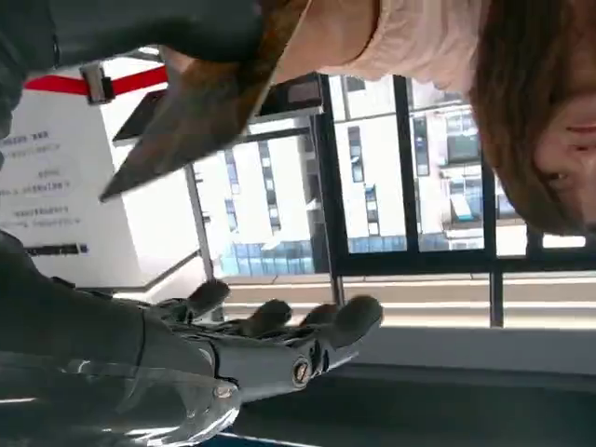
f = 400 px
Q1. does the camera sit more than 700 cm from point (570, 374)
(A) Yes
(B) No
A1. B

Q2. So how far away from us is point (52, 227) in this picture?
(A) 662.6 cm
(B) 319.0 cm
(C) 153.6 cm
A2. B

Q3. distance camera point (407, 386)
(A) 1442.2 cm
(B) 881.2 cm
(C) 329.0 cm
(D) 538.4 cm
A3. C

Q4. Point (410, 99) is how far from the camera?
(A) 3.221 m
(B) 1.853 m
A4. A

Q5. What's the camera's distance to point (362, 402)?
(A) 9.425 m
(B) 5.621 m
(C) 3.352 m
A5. C

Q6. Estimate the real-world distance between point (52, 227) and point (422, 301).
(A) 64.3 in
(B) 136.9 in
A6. B

